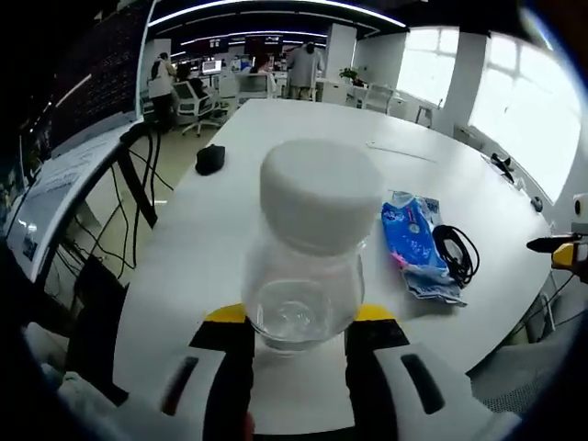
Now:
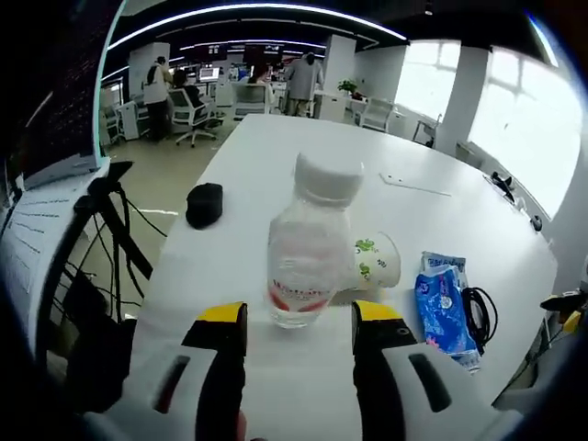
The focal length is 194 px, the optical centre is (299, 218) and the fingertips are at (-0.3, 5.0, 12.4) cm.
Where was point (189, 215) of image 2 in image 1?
[198, 165]
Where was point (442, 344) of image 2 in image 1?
[409, 260]
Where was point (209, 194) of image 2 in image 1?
[213, 152]
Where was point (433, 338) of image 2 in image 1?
[399, 254]
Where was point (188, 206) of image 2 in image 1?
[197, 159]
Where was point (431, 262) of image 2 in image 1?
[401, 200]
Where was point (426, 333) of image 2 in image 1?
[392, 250]
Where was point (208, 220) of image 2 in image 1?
[212, 168]
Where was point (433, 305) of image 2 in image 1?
[400, 230]
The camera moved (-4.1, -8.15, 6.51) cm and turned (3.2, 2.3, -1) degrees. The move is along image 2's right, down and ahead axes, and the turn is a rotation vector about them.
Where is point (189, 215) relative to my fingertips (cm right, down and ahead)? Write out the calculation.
Same point in image 1: (198, 165)
Lens distortion: too large to triangulate
Depth ~ 26.3 cm
Right of the camera ~ -16.9 cm
Down from the camera ~ -0.5 cm
Offset = (right, down, depth) - fingertips = (-16.9, -0.5, 26.3) - (-0.3, 5.0, 12.4) = (-16.6, -5.5, 13.9) cm
Is that point where the fingertips would close? no
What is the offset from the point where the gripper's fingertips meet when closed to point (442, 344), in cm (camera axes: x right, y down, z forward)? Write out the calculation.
Same point in image 1: (409, 260)
Lens distortion: too large to triangulate
Depth ~ 14.6 cm
Right of the camera ~ 17.0 cm
Down from the camera ~ 15.1 cm
Offset = (right, down, depth) - fingertips = (17.0, 15.1, 14.6) - (-0.3, 5.0, 12.4) = (17.3, 10.1, 2.2) cm
Is that point where the fingertips would close? no
